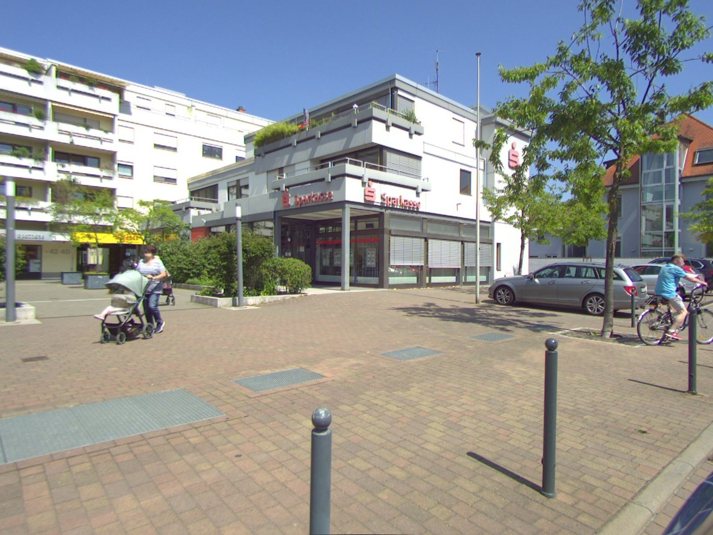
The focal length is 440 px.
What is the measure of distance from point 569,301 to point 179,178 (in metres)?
34.3

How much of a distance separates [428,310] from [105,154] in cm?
3230

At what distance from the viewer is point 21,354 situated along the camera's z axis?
614 centimetres

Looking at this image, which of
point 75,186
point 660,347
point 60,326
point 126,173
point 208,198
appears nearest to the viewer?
point 660,347

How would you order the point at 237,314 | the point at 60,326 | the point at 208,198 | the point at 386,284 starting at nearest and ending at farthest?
1. the point at 60,326
2. the point at 237,314
3. the point at 386,284
4. the point at 208,198

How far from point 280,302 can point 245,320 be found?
14.7ft

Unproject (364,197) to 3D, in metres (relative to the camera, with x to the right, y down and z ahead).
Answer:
(0.33, -2.75, 18.10)

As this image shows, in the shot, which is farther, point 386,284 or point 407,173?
point 407,173

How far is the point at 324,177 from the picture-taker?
723 inches

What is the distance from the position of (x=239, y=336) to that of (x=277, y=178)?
1811 centimetres

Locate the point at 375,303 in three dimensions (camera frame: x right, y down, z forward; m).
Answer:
(0.59, 1.05, 13.47)

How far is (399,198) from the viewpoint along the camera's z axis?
19.7 meters

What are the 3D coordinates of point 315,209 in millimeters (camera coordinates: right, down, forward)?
(-1762, -2410, 19027)

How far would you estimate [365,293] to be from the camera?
16.5 m

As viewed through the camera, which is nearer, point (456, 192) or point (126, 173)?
point (456, 192)

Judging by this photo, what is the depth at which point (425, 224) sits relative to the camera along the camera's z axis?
21.0m

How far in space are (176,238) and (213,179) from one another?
23.9 ft

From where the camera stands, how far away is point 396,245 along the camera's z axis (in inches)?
767

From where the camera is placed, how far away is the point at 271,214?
21278 millimetres

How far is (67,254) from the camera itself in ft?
107

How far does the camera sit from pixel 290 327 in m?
9.05

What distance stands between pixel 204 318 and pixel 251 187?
1774 centimetres

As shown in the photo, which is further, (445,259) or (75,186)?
(75,186)
